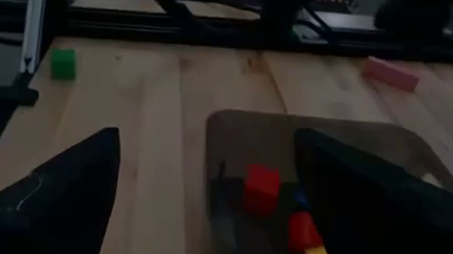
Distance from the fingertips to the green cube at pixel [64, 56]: 400 mm.
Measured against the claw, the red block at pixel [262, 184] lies right.
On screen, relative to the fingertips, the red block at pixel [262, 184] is lower.
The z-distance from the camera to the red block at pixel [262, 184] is 314 mm.
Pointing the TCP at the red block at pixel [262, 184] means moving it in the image down.
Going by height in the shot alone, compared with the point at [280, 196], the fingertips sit higher.
